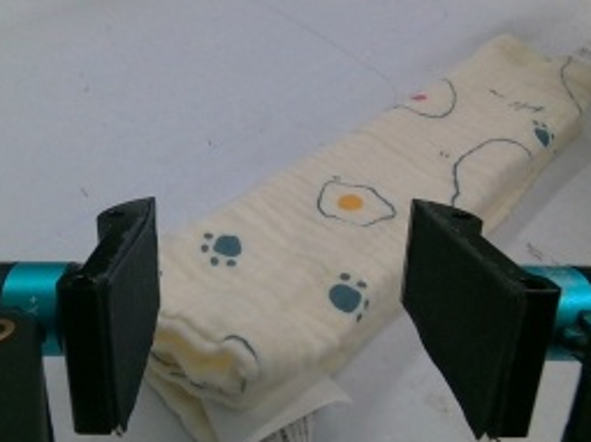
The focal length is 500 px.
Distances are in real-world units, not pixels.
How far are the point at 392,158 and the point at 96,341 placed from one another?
0.178 m

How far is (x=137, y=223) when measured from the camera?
0.290 feet

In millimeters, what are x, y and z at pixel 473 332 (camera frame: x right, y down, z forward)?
(28, 18, 84)

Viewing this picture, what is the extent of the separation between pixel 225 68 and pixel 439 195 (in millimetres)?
144

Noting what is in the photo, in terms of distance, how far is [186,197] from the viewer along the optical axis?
21.5cm

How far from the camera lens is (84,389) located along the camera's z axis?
0.235ft

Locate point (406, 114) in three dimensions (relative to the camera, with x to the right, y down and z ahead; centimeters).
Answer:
(5.3, -5.2, 25.3)

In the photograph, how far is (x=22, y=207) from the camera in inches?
7.56

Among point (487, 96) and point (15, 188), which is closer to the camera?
point (15, 188)

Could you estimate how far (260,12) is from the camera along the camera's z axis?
335 mm

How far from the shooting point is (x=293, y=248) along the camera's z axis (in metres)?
0.177

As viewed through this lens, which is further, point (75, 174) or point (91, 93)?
point (91, 93)

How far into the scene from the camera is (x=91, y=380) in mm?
71

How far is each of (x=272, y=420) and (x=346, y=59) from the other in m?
0.240

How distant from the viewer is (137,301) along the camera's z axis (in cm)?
8.4

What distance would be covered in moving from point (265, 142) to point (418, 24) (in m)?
0.186

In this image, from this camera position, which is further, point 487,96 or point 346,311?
point 487,96
